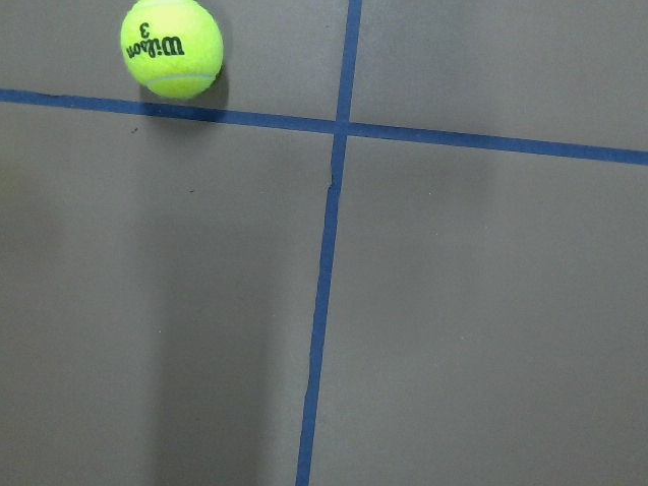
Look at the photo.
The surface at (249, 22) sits 36 cm from the camera.
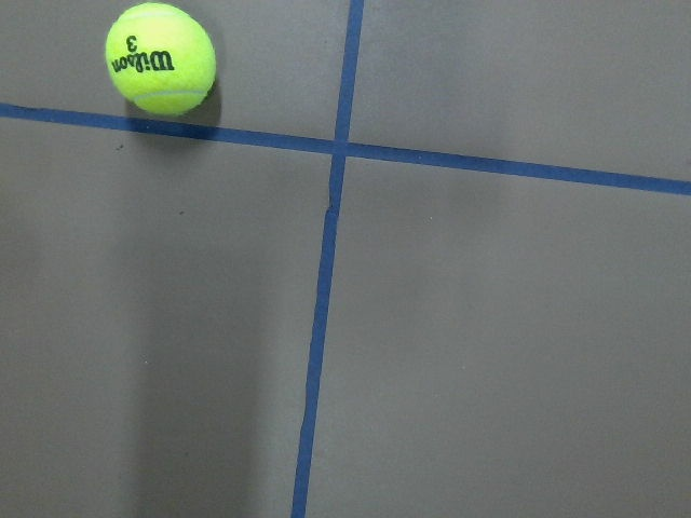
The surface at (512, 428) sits 37 cm from the camera.
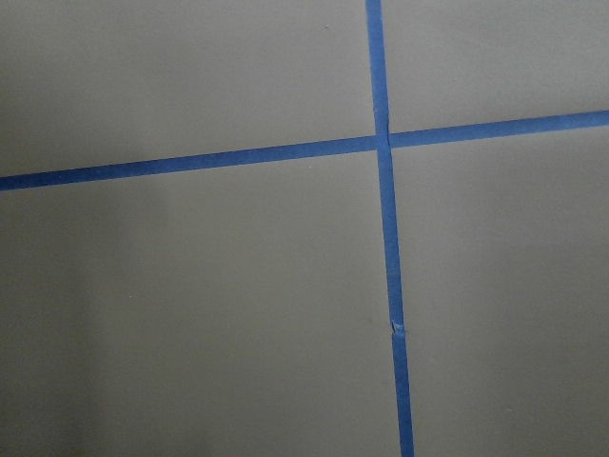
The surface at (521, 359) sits 32 cm from the camera.
